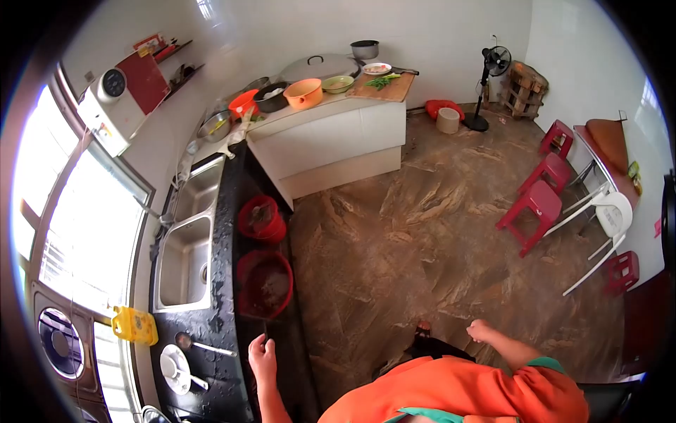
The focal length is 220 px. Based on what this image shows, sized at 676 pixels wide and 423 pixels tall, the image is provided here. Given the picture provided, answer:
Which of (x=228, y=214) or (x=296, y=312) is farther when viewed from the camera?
(x=296, y=312)

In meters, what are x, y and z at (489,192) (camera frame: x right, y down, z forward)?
(1.207, -0.257, 1.568)

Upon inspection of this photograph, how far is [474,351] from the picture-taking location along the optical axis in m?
1.041

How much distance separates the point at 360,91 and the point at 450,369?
1.248 m

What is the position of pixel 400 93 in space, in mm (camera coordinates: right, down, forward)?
(271, -668, 963)

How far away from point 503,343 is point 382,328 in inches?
36.60

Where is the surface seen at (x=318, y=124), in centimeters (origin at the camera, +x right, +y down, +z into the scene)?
(-17.9, -58.7, 120.1)

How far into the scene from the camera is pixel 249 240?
4.033ft

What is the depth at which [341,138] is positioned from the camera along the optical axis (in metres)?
1.343

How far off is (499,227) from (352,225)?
1.129 metres

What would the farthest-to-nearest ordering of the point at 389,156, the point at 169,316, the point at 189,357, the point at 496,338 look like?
1. the point at 389,156
2. the point at 169,316
3. the point at 189,357
4. the point at 496,338

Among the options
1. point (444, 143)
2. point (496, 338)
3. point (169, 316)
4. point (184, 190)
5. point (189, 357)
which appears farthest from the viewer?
point (444, 143)

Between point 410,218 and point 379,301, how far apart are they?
2.056 feet

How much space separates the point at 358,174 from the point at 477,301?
1.290 metres

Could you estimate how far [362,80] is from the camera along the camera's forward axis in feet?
3.625

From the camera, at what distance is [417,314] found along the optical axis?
1.202m

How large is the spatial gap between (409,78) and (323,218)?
1.152 metres

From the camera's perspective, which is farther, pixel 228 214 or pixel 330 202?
pixel 330 202

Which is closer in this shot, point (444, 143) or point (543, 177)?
point (543, 177)

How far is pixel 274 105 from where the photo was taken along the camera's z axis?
104.4 cm

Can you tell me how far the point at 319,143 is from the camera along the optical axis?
4.440ft

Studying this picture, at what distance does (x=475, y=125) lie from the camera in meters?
2.020

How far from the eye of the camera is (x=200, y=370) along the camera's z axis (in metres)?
0.493
